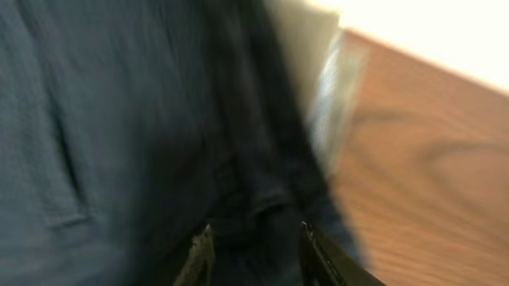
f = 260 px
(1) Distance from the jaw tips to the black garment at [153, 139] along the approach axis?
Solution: 9.3 centimetres
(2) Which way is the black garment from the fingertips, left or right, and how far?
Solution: 7.2 centimetres to the left
